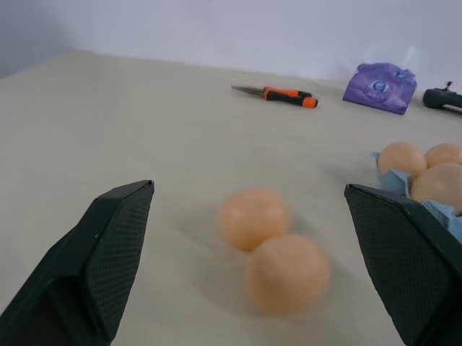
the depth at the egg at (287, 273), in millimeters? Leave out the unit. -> 133
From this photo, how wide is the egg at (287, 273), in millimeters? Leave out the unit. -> 42
